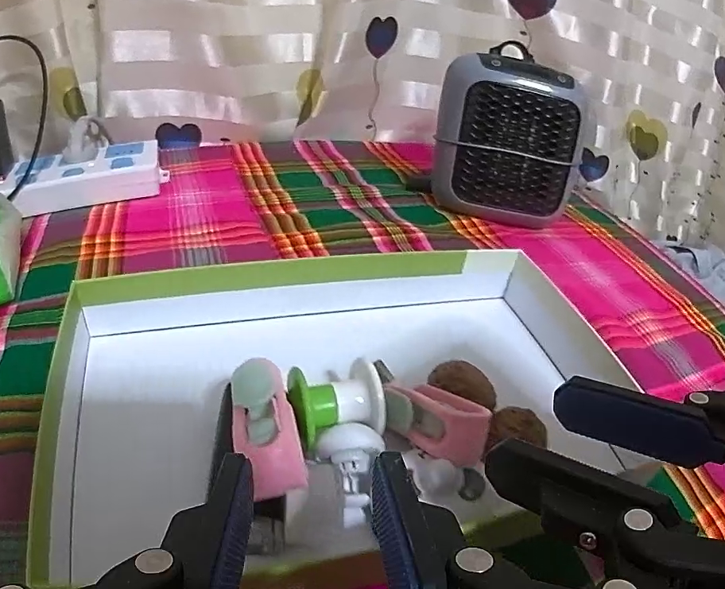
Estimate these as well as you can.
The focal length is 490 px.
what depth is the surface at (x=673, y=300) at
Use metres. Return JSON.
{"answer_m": 0.341}
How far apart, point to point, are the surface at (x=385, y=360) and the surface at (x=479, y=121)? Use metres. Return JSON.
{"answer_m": 0.209}
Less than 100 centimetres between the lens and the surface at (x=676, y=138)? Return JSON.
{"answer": true}
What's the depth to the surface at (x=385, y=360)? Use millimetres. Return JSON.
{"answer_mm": 235}
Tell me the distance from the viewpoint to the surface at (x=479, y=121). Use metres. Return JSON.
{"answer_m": 0.343}
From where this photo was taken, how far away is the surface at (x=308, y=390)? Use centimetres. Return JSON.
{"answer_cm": 17.7}
